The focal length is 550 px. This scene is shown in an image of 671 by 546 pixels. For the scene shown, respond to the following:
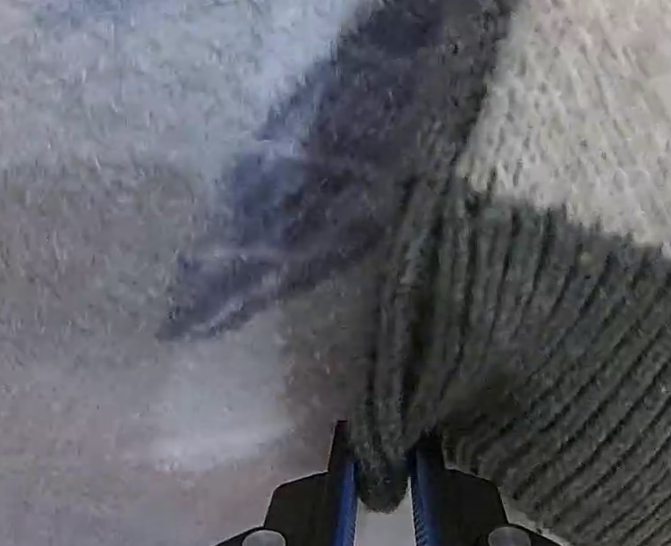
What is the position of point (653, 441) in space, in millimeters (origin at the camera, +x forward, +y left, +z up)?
(91, -62, -33)

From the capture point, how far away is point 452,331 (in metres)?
0.09

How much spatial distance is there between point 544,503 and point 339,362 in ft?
0.17

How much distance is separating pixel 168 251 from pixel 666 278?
0.277 feet

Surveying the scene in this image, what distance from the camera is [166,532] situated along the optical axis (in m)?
0.10

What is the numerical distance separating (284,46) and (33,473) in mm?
91

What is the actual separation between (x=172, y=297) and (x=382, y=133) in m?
0.04

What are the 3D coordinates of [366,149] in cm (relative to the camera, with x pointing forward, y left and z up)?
(8.9, -0.5, 2.0)

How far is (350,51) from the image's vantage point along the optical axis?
83 millimetres

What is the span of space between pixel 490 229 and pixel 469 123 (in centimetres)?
1.7

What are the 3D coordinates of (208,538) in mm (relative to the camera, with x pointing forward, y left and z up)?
(105, 28, -56)

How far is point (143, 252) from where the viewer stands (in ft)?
0.28

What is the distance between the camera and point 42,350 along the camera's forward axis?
0.09 meters

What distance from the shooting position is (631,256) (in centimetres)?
8.4

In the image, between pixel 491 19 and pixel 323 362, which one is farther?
pixel 323 362

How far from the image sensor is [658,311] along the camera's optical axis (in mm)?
85

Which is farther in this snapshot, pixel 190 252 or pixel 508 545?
pixel 190 252

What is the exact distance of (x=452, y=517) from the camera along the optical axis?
0.08 m

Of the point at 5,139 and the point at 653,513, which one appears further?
the point at 653,513

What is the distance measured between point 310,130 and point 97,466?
0.239 feet

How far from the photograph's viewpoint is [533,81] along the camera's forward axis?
7.9 centimetres
